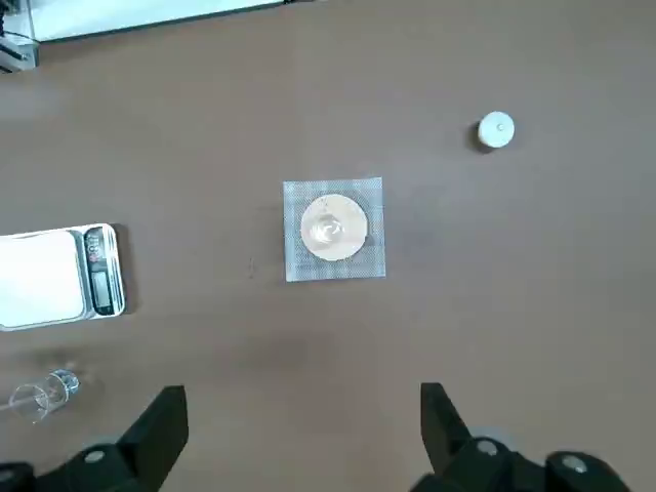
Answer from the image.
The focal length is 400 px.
How wide is the round tan disc where the fingers would close on it?
[A] 5.7 in
[B] 3.2 in
[B]
whats closer to the camera the round tan disc or the balance
[A] the round tan disc
[B] the balance
[A]
